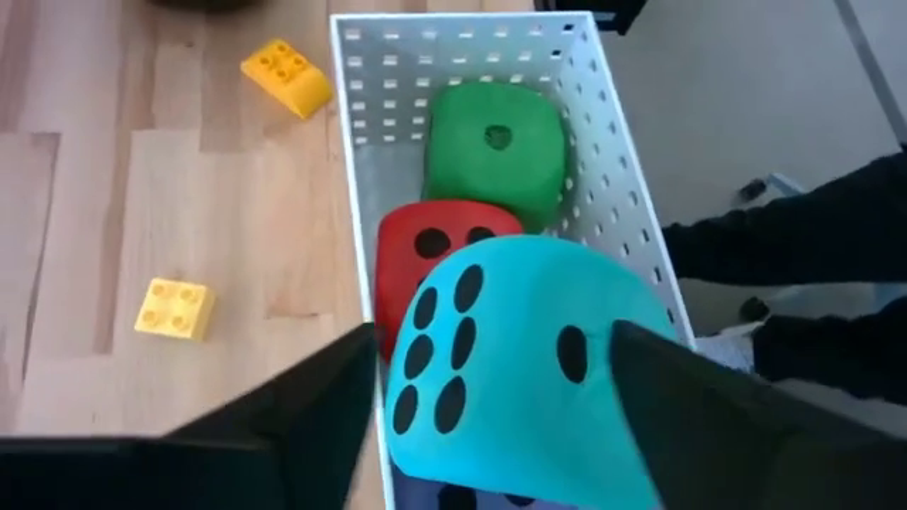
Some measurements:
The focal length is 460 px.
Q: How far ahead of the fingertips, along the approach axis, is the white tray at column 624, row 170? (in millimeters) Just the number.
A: 138
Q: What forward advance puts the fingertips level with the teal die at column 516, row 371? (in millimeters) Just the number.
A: 6
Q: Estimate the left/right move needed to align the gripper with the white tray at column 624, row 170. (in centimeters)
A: right 7.4
